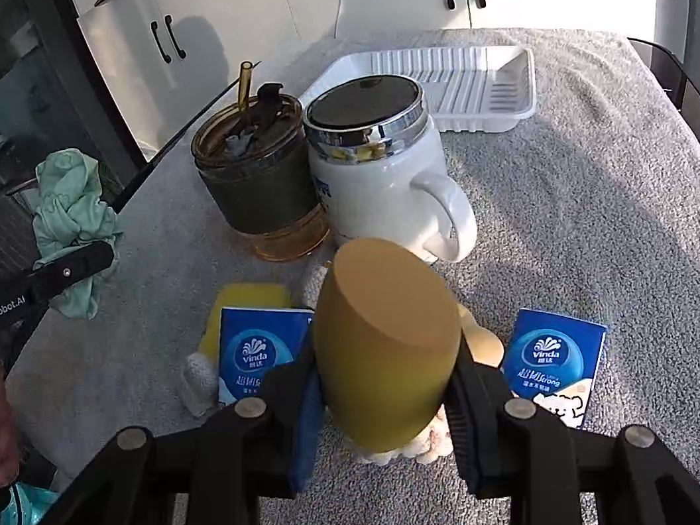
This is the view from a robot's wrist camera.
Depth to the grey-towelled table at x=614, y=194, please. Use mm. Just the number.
303
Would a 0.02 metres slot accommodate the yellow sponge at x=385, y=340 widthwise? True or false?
false
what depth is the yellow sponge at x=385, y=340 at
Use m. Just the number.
0.084
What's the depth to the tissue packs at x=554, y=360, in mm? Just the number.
192
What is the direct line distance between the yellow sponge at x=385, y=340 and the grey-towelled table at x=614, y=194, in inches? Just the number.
11.7
